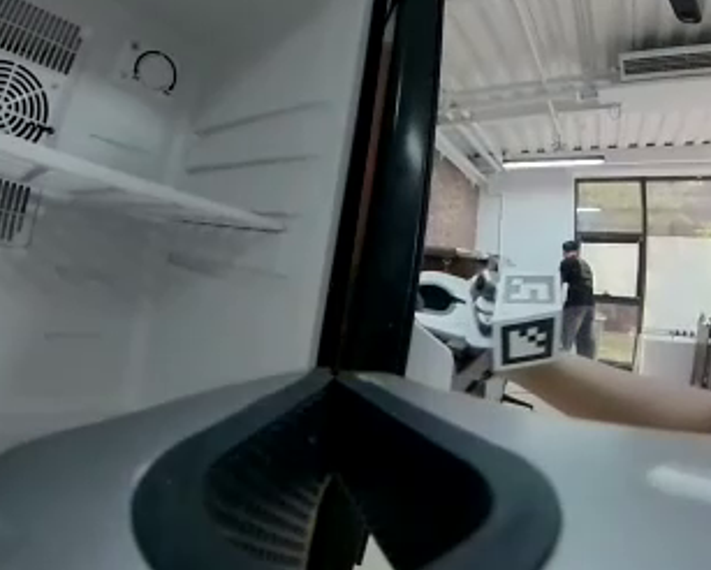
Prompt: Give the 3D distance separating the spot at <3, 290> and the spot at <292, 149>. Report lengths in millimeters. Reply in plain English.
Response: Going straight from the spot at <3, 290> to the spot at <292, 149> covers 263 millimeters.

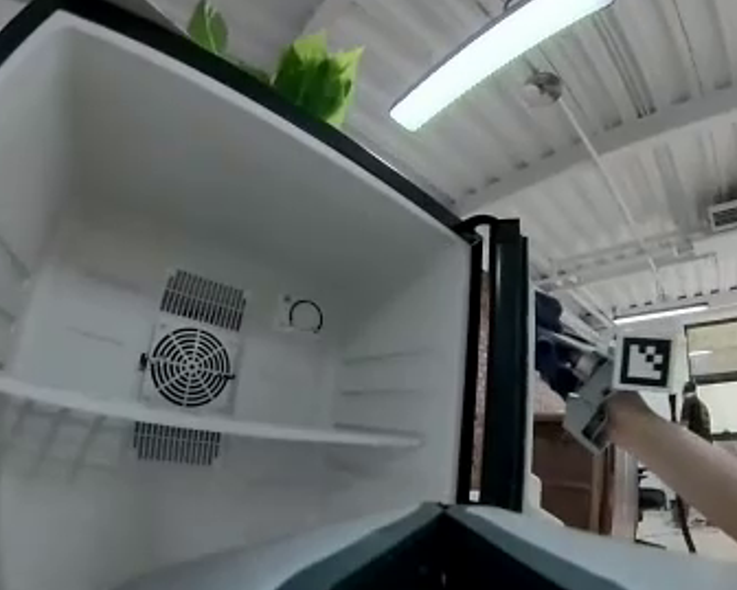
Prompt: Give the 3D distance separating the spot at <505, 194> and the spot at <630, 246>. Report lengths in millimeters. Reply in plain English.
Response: Going straight from the spot at <505, 194> to the spot at <630, 246> covers 1655 millimeters.

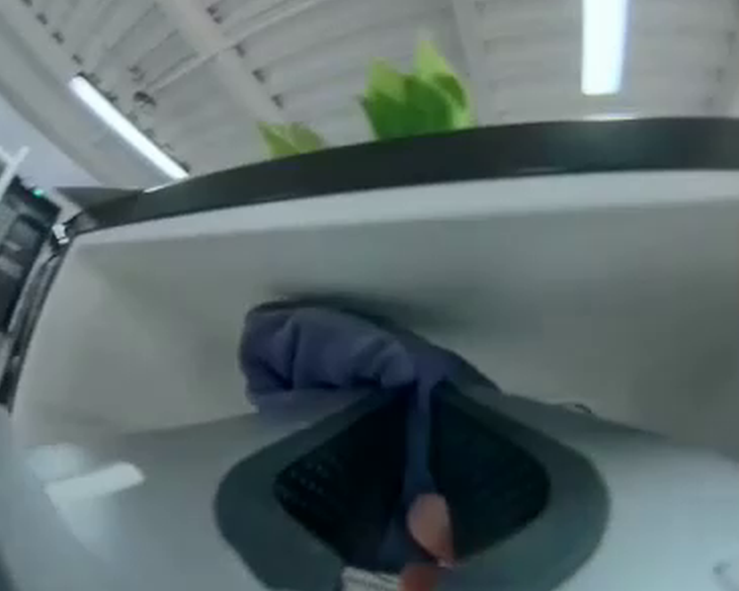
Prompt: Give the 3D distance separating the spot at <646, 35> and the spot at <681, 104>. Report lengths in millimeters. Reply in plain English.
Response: Going straight from the spot at <646, 35> to the spot at <681, 104> covers 654 millimeters.

